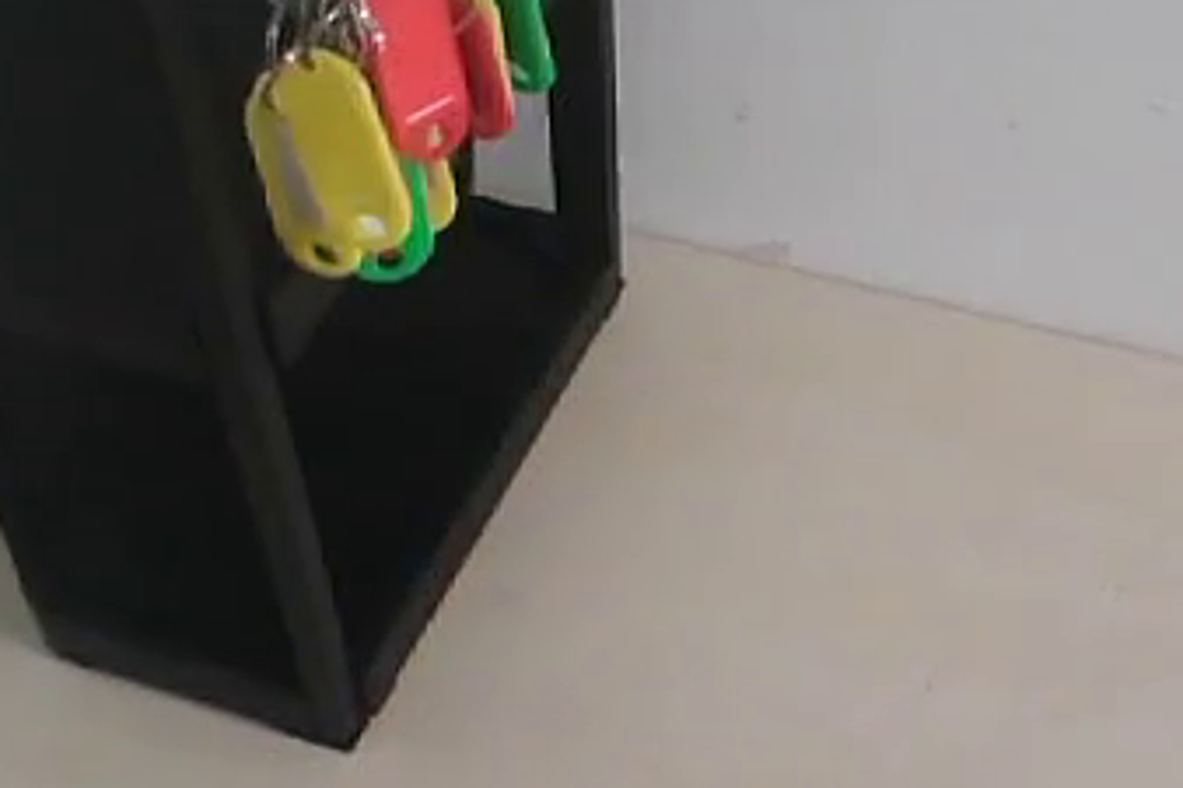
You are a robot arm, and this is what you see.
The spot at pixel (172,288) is nineteen centimetres above the table.
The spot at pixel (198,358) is eighteen centimetres above the table.
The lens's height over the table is forty-five centimetres.
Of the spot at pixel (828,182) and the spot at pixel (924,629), the spot at pixel (924,629) is lower.
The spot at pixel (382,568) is two centimetres above the table.
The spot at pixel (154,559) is three centimetres above the table.
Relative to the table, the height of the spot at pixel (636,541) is zero centimetres.
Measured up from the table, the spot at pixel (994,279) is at three centimetres.
